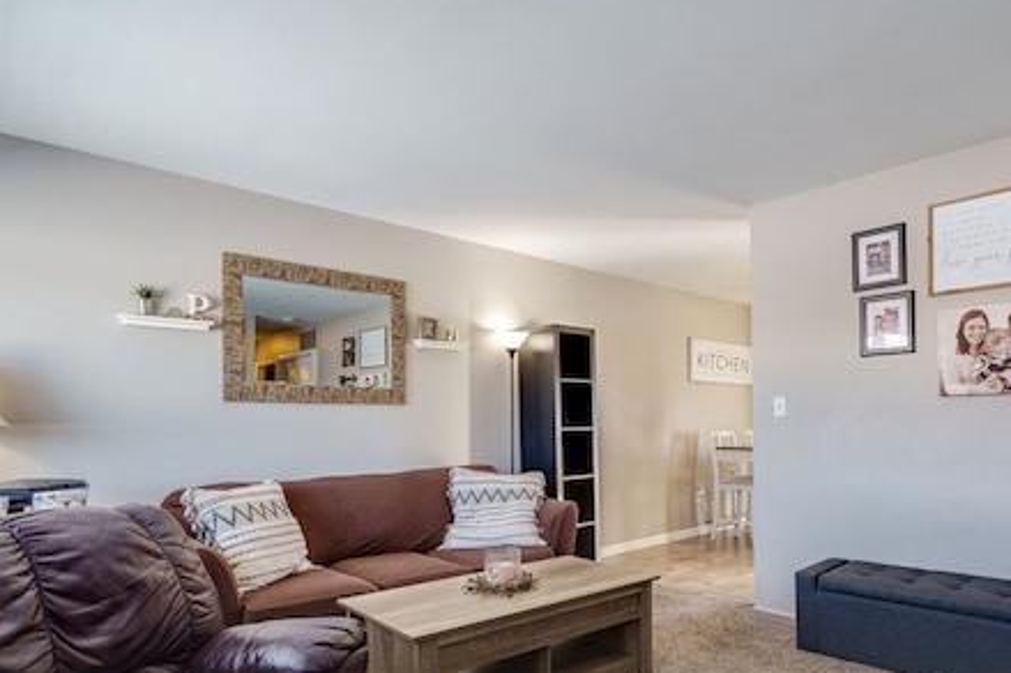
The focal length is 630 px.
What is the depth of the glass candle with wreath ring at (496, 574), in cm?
255.5
